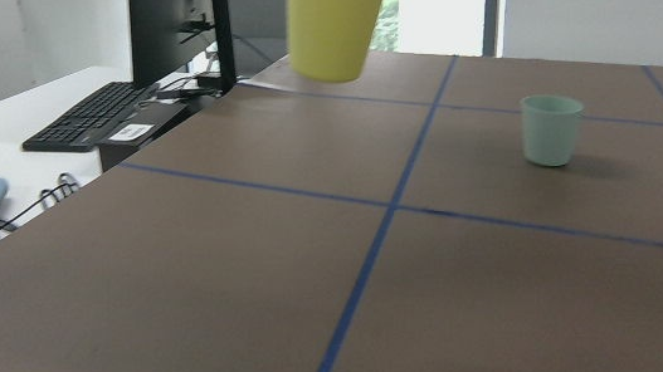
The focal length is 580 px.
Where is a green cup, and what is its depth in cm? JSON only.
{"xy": [551, 117], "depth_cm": 76.8}
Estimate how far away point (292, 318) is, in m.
0.517
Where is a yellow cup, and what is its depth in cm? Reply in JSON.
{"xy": [334, 9], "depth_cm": 43.3}
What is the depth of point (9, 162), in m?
1.086
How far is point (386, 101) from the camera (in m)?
1.073
